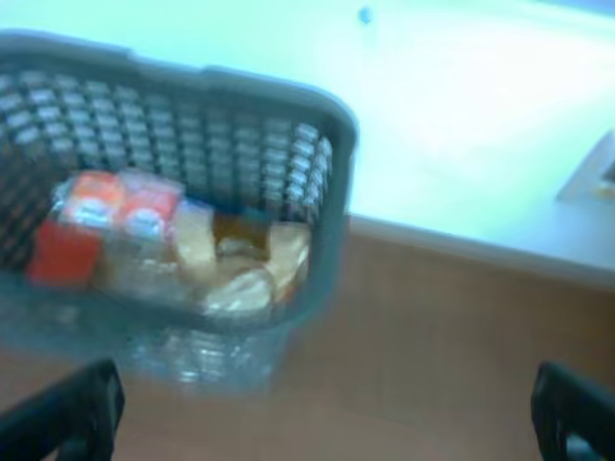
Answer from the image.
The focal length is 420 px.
Relative to the camera, the point at (128, 336) sits at a depth of 35 cm.
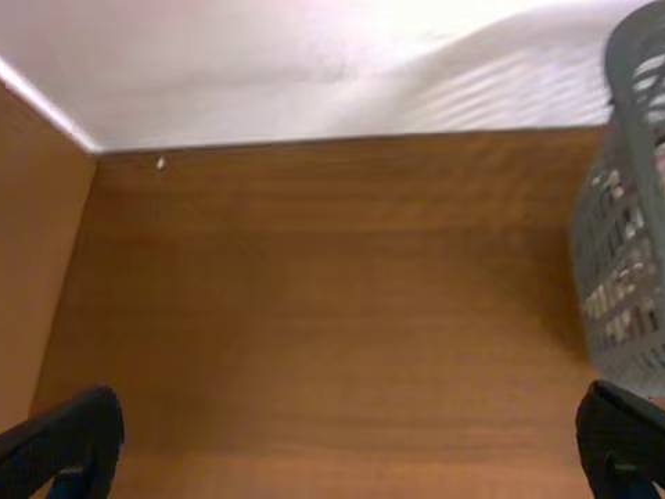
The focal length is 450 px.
Relative to the camera, the point at (288, 309) sits at a depth of 58 cm.
